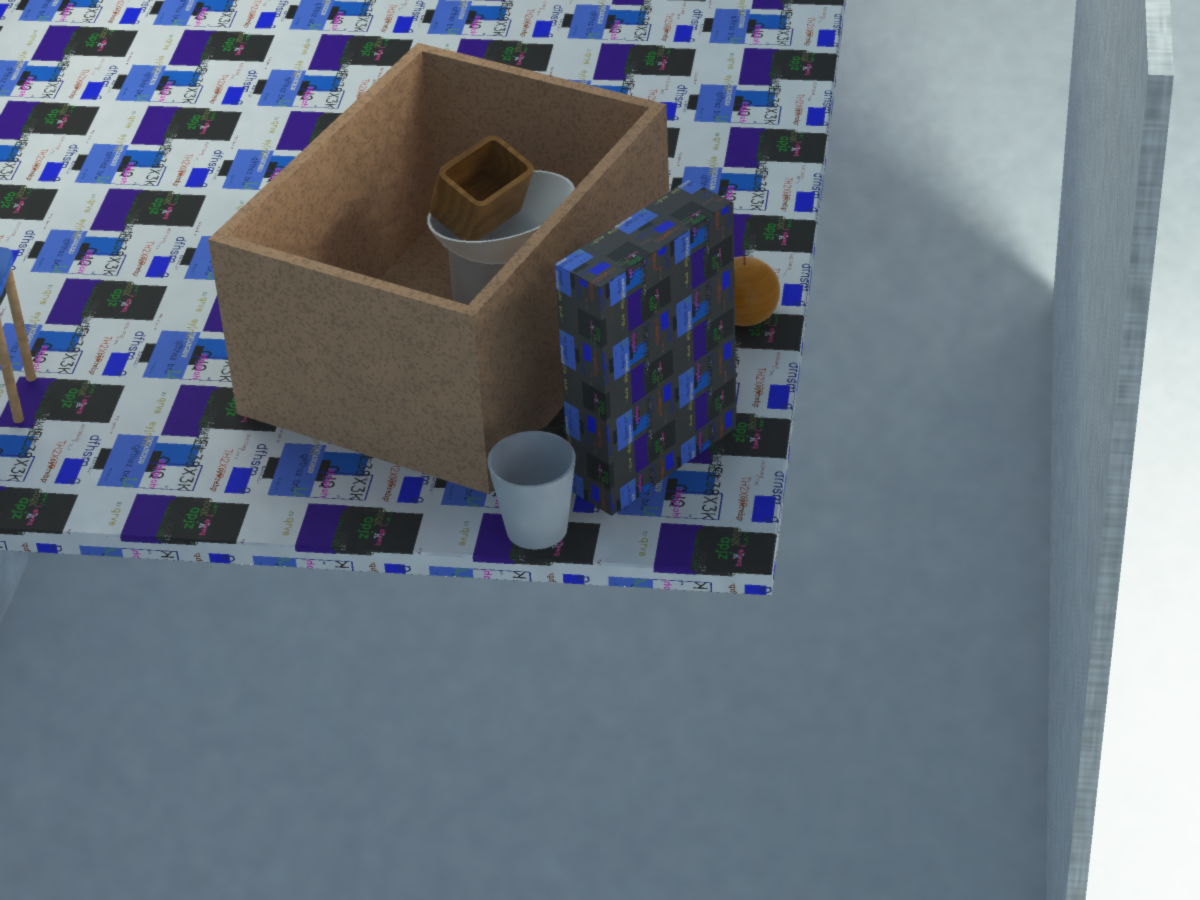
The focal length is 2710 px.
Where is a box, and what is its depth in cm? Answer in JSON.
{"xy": [648, 344], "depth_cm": 256.6}
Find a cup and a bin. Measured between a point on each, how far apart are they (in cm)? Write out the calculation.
Cup: pixel (533, 486), depth ≈ 255.0 cm
Bin: pixel (481, 188), depth ≈ 284.3 cm
Offset in the image plane ≈ 31.4 cm
Depth offset = 284.3 - 255.0 = 29.3 cm
Straight-line distance = √(offset in the image plane² + depth offset²) = √(31.4² + 29.3²) = 42.9 cm
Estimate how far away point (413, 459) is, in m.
2.704
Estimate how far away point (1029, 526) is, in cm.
379.9
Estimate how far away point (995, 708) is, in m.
3.529
